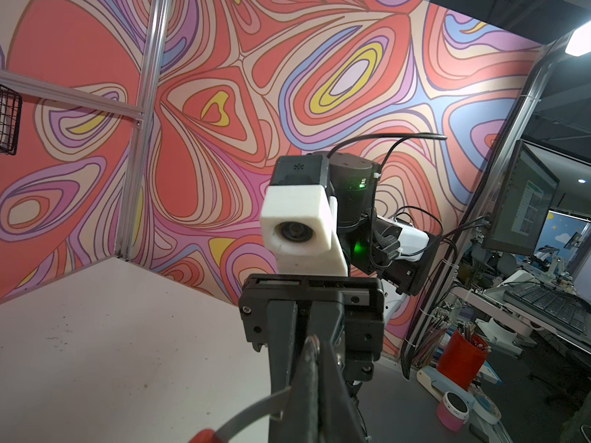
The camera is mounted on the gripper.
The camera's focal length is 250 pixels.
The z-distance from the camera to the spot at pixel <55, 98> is 58 centimeters.
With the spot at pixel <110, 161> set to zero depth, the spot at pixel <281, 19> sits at -11 centimeters.
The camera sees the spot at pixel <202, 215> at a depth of 85 centimeters.
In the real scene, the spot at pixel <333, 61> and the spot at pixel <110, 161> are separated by 71 centimeters, point to point.
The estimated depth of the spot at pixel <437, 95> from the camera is 63 centimeters.
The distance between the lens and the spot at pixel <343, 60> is 66 centimeters.
